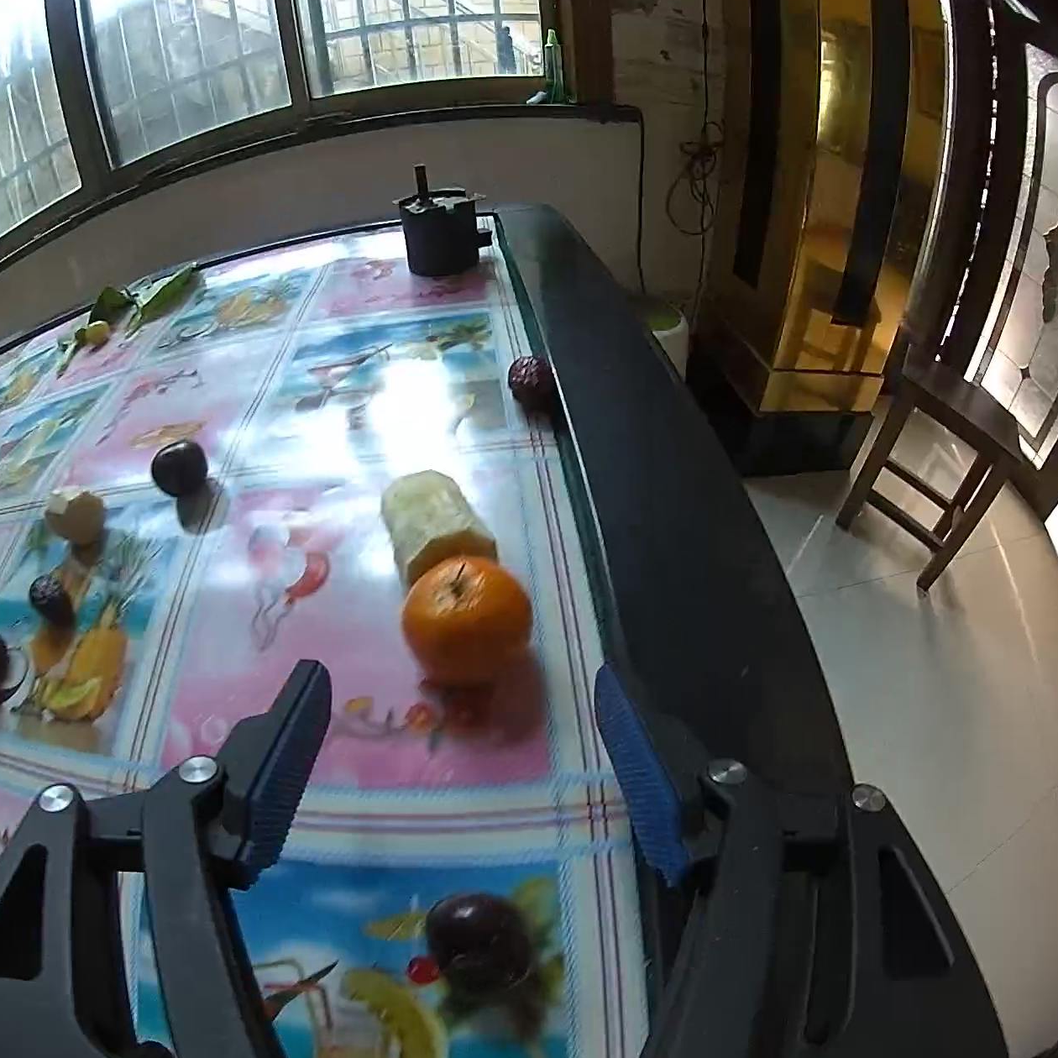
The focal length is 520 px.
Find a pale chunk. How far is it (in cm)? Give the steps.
Position in the image: (435, 523)
Edges: (389, 538), (474, 509)
Size in pixels = √((474 - 389)² + (538 - 509)²) = 90 px
Real size ≈ 2.9 cm
Depth = focal length × real size / size in pixels = 520 × 2.9 / 90 = 16.8 cm
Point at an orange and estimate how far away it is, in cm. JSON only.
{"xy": [466, 618], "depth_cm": 13.3}
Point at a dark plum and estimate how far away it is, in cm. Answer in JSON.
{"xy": [479, 941], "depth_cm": 9.3}
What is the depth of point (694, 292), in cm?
121.0
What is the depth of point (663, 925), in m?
0.10
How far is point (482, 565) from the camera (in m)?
0.14
